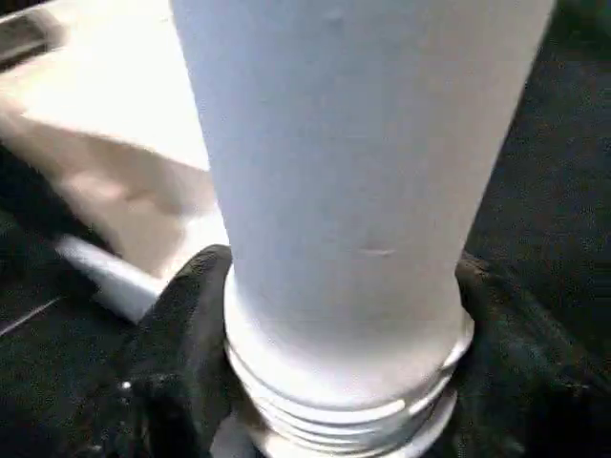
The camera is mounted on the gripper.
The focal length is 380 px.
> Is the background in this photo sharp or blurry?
The background is blurry.
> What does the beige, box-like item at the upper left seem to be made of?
It looks like it is made of cardboard or paper.
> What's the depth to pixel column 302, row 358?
7.4 centimetres
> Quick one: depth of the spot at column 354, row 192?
4.8 centimetres
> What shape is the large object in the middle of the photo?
Cylindrical, like a tube
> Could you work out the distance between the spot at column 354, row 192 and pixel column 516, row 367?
4.8 centimetres
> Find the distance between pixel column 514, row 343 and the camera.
6.8 centimetres
